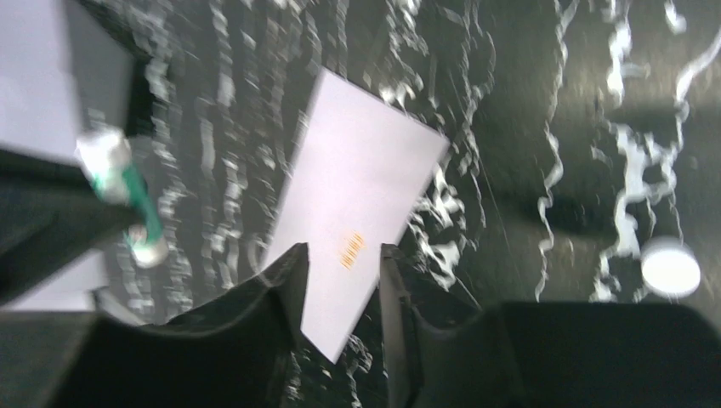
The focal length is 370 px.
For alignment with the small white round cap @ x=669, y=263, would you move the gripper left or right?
Right
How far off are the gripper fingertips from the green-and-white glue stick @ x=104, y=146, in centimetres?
Approximately 12.2 centimeters
